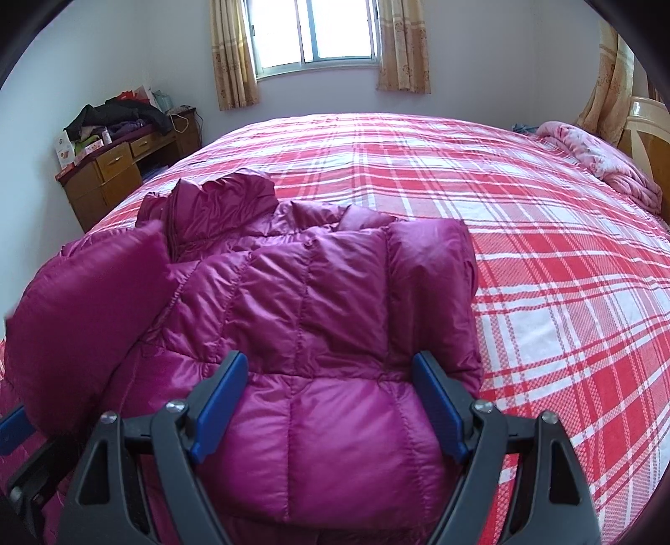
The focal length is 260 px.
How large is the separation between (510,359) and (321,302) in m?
0.119

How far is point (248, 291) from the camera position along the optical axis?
0.140m

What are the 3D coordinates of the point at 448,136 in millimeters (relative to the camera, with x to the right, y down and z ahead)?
(325, -402, 549)

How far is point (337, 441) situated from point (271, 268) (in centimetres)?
9.9

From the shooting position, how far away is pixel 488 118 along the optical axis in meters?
1.323

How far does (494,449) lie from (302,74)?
2.119 m

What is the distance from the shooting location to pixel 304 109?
1.604m

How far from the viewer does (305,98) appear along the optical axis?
154.4cm

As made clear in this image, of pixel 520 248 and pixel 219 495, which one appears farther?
pixel 520 248

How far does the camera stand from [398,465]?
0.077m

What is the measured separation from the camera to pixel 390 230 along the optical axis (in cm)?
14.5

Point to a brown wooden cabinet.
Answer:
(109, 176)

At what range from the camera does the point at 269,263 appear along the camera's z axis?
148mm

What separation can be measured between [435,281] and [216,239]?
0.179 m

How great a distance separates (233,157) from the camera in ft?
1.637

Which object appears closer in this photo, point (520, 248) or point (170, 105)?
point (520, 248)

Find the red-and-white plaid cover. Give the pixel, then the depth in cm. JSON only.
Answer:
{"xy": [544, 260], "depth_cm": 17.7}

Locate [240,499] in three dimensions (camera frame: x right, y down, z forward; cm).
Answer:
(-3.3, 8.2, 7.0)
